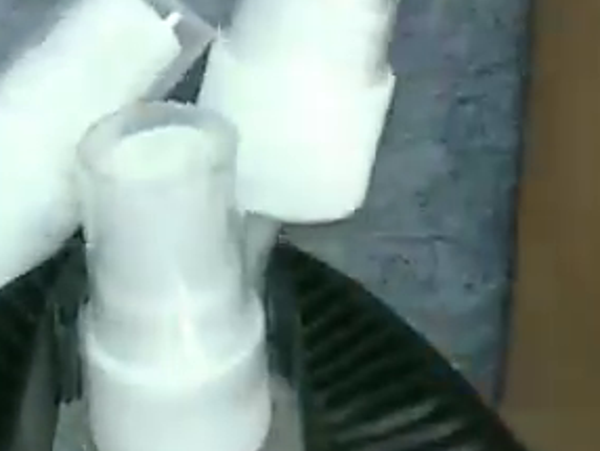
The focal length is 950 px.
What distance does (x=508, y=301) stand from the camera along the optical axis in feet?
0.459

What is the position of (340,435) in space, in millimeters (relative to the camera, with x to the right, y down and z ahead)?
(4, 21, 97)

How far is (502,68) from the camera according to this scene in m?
0.127

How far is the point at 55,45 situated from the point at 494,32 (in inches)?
2.20

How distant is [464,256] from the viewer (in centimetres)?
13.7

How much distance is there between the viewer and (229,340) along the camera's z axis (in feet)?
0.367

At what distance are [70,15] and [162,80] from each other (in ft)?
0.046

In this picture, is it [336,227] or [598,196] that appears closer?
[598,196]

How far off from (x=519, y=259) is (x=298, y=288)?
0.033m

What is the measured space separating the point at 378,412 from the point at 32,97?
53mm

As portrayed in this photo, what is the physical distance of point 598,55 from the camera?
0.344 feet

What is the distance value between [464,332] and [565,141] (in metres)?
0.037

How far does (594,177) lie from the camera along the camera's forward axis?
10.8 cm

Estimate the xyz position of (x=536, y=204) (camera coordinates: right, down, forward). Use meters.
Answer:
(0.029, -0.003, 0.127)

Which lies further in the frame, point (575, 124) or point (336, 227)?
point (336, 227)

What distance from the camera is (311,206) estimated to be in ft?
0.381

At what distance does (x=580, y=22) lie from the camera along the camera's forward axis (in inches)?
4.30

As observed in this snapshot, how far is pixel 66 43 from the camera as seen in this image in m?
0.110

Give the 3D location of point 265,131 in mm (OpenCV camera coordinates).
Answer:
(-4, -11, 111)
